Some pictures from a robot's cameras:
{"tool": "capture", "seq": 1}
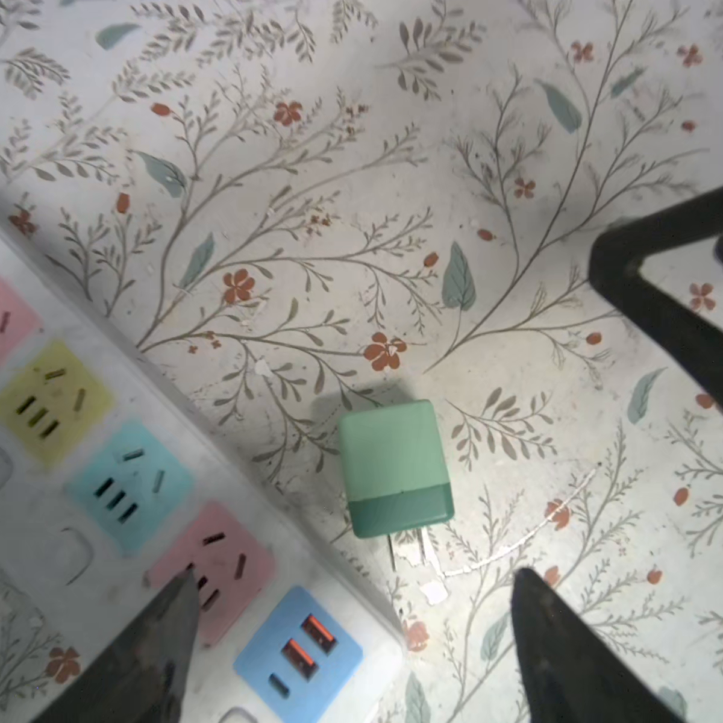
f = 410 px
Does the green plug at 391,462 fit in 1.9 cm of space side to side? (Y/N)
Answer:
N.
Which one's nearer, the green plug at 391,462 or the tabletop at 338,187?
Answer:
The closer one is the green plug.
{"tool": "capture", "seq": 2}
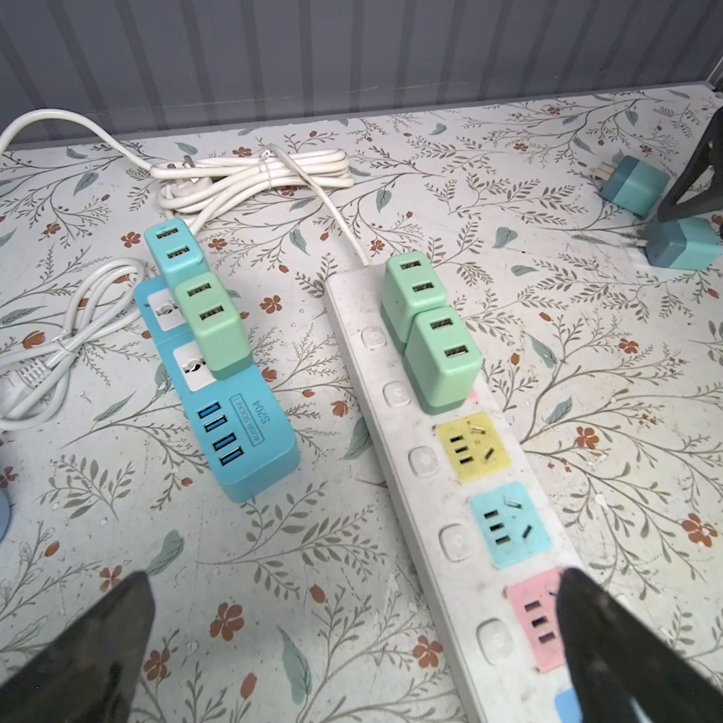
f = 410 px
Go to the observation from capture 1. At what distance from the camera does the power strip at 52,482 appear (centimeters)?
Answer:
Approximately 14.7 cm.
